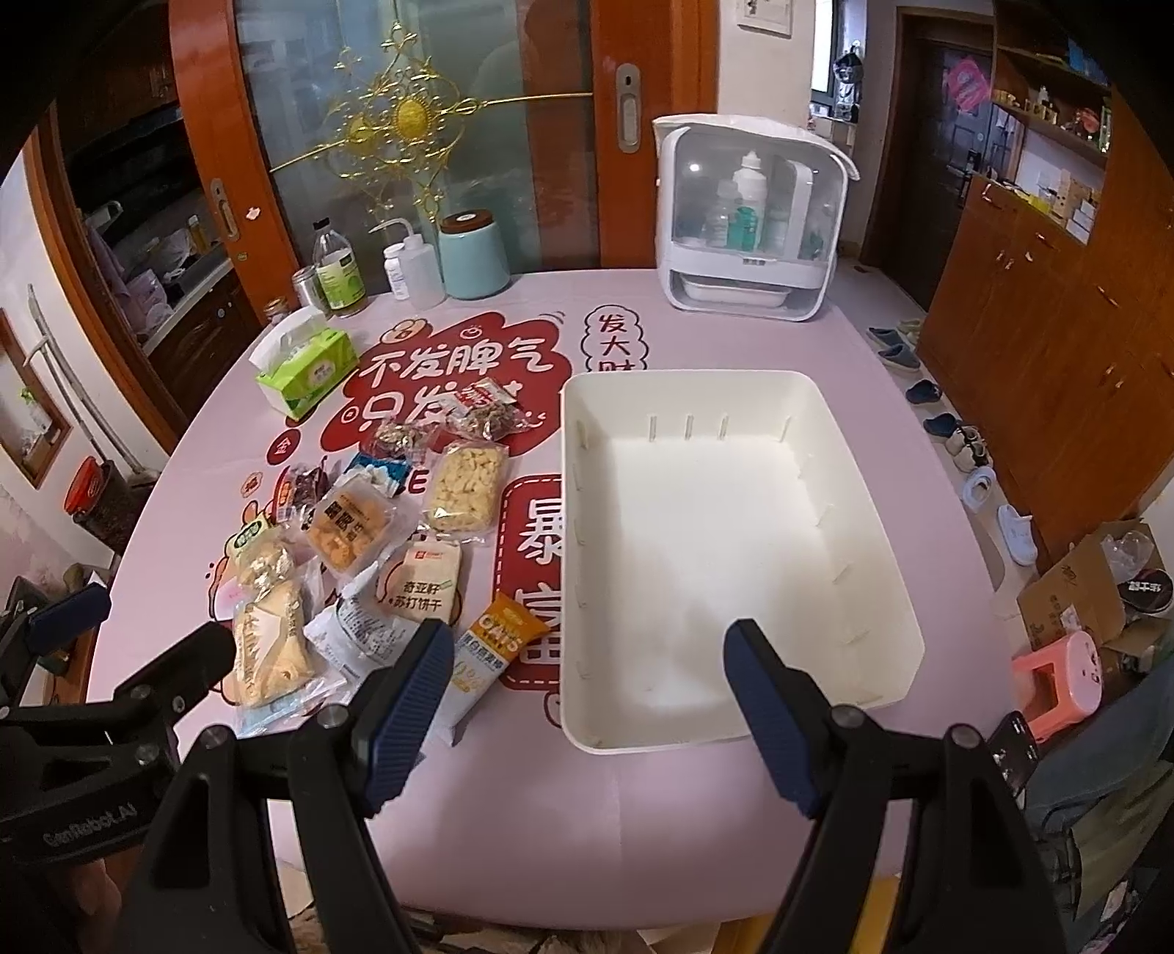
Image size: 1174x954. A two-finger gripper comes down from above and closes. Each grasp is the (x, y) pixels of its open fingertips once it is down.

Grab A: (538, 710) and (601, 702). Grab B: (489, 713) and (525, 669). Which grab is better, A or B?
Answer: A

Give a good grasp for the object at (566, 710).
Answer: [[579, 771], [613, 727]]

